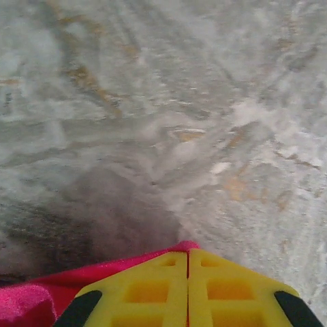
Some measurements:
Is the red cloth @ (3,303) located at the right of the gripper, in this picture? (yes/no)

No.

